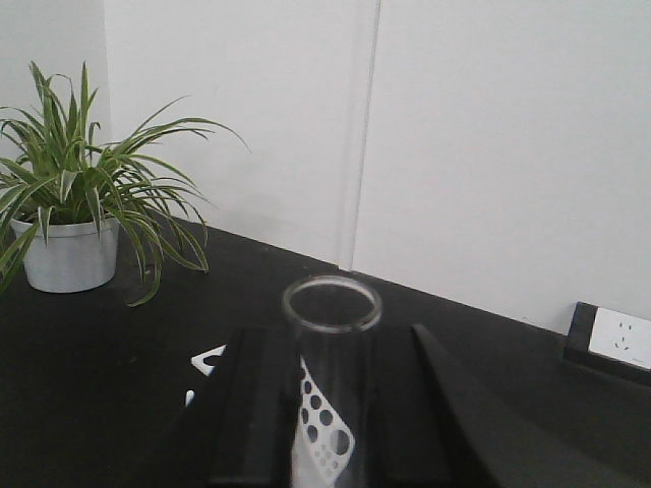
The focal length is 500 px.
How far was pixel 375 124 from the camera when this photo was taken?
0.958 meters

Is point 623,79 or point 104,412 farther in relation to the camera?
point 623,79

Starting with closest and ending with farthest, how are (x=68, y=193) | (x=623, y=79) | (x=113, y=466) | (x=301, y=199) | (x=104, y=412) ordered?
(x=113, y=466), (x=104, y=412), (x=623, y=79), (x=68, y=193), (x=301, y=199)

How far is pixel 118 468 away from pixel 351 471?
513mm

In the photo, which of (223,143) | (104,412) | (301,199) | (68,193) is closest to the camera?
(104,412)

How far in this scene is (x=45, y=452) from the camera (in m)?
0.532

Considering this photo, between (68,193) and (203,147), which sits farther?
(203,147)

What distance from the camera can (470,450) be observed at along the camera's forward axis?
70mm

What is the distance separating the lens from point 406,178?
3.125 feet

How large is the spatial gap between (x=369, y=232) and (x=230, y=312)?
1.094 ft

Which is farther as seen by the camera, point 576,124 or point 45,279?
point 45,279

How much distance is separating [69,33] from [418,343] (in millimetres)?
1336

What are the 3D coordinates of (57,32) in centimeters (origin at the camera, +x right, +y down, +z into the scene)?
(-61.3, -45.2, 116.1)

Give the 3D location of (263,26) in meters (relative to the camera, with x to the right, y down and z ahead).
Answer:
(-0.124, -0.413, 1.031)

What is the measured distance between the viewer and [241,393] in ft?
0.303

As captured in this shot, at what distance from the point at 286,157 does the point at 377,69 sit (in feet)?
0.896

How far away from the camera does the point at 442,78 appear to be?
2.874ft

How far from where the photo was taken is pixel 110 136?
1.346m

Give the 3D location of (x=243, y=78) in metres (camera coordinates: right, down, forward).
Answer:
(-0.175, -0.324, 1.087)

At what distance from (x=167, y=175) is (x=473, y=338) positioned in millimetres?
805

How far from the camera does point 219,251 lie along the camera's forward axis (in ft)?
3.596

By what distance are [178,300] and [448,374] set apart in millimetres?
834

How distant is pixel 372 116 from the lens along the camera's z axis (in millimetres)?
958
